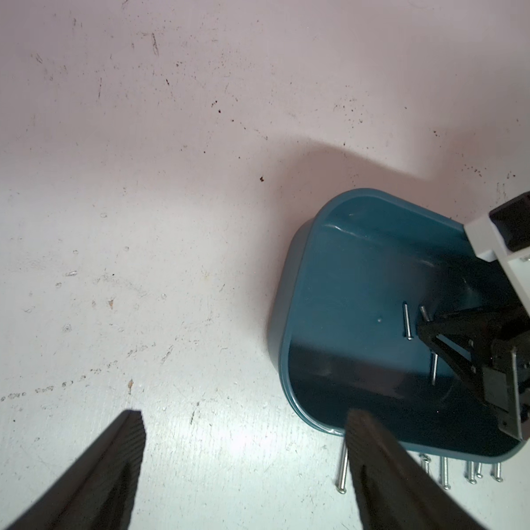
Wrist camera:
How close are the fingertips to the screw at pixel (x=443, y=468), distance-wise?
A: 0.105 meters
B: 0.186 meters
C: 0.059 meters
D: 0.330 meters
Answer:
D: 0.330 meters
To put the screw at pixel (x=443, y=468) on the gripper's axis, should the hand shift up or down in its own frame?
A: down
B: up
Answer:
A: down
